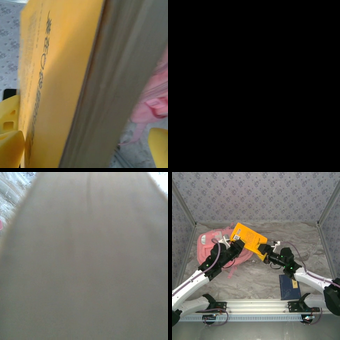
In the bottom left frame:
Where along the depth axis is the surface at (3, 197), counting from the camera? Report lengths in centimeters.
41.9 centimeters
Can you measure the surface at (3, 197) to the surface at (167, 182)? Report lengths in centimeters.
62.0 centimeters
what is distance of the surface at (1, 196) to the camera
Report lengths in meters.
0.412 meters
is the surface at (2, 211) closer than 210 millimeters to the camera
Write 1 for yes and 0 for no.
0
